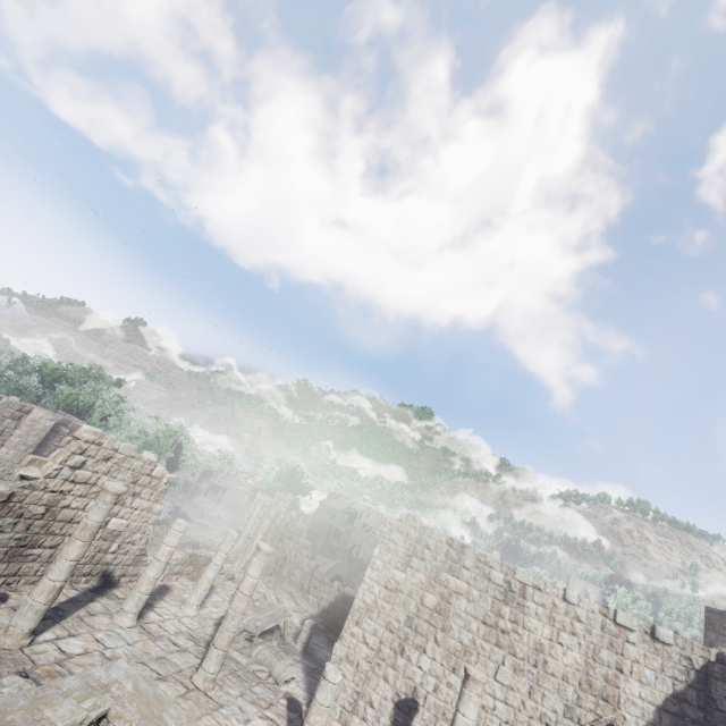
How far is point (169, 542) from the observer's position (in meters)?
12.7

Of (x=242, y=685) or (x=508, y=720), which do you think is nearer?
(x=508, y=720)

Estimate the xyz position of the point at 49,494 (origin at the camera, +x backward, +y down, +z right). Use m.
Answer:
(-11.23, 4.05, -9.70)

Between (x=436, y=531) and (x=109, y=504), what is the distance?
10680 mm

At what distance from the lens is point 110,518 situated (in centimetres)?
1334

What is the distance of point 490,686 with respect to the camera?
11.2 m

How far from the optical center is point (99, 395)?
112ft

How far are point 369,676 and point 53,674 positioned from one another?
8.82 meters

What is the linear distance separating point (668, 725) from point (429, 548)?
7572mm

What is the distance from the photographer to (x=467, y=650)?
11.8m

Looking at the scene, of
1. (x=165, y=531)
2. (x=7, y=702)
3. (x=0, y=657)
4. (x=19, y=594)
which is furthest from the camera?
(x=165, y=531)

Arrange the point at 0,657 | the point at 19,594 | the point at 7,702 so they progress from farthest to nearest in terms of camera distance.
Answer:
the point at 19,594 → the point at 0,657 → the point at 7,702

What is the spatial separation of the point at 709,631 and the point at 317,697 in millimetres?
32764

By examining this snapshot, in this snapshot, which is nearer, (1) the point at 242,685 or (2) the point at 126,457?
(1) the point at 242,685

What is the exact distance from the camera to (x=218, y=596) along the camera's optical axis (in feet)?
60.0

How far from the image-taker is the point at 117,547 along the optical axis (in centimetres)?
1390

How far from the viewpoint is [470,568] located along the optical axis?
12.8 m

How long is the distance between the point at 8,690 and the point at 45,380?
42406 millimetres

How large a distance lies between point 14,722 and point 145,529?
28.0 ft

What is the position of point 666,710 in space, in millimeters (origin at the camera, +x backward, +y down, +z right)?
(-10172, 9743, 8503)

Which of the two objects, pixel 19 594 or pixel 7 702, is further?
pixel 19 594

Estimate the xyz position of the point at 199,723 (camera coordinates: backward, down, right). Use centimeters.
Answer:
(-914, 907, -413)

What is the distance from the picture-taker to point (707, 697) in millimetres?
10086
